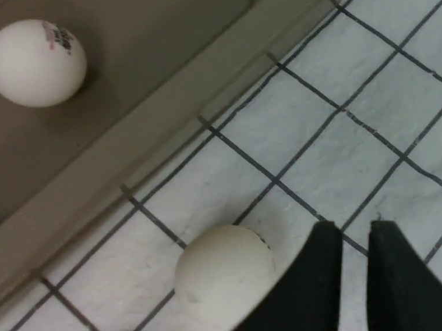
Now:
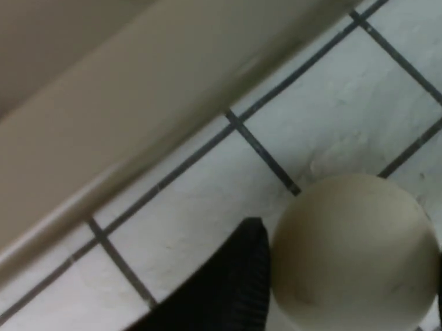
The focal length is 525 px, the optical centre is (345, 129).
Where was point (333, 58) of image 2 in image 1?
[200, 157]
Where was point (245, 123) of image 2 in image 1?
[144, 204]
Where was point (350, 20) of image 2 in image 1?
[209, 132]
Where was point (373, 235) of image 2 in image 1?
[219, 254]
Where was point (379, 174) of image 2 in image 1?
[233, 223]
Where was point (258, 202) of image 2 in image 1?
[157, 252]
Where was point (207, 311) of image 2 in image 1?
on the gripper
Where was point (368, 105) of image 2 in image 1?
[224, 183]
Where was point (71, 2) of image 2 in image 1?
[27, 144]
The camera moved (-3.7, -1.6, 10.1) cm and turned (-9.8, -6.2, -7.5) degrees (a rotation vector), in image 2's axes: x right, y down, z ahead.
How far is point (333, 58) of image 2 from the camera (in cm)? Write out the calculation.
In image 1: (200, 157)
Lens distortion: small
With the camera's turn undone = (200, 157) rotated by (9.8, 6.2, 7.5) degrees = (262, 52)
Parallax in x = 262 − 333 = -71 px
Pixels from centre = 262 − 345 = -83 px
Depth = (focal length × move right − pixels from centre × move ahead) / parallax = (525 × (-3.7) − (-83) × 10.1) / (-71) = (-1942.5 − (-838.3)) / (-71) = -1104.2 / (-71) = 15.6 cm
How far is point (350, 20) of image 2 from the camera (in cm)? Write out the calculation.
In image 1: (209, 132)
Lens distortion: small
With the camera's turn undone = (209, 132) rotated by (9.8, 6.2, 7.5) degrees = (273, 28)
Parallax in x = 273 − 350 = -77 px
Pixels from centre = 273 − 345 = -72 px
Depth = (focal length × move right − pixels from centre × move ahead) / parallax = (525 × (-3.7) − (-72) × 10.1) / (-77) = (-1942.5 − (-727.2)) / (-77) = -1215.3 / (-77) = 15.8 cm
